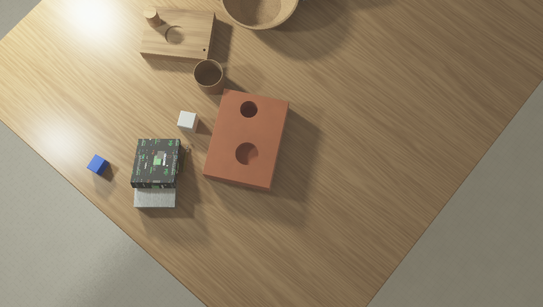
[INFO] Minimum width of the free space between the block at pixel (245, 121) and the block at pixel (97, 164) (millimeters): 183
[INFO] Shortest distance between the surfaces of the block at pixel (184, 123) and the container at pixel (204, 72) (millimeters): 49
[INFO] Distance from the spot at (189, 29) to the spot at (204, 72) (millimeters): 88
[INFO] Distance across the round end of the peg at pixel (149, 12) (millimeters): 25
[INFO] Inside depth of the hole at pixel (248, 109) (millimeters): 33
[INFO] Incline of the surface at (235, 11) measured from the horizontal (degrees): 48
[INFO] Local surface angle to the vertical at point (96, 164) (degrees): 89
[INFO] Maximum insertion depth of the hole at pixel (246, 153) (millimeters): 14
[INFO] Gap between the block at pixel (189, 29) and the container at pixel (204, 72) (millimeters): 9
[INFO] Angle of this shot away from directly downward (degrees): 14
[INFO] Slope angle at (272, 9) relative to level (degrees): 0
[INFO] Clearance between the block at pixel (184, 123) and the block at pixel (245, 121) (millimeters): 39
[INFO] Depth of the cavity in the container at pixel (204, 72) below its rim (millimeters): 45
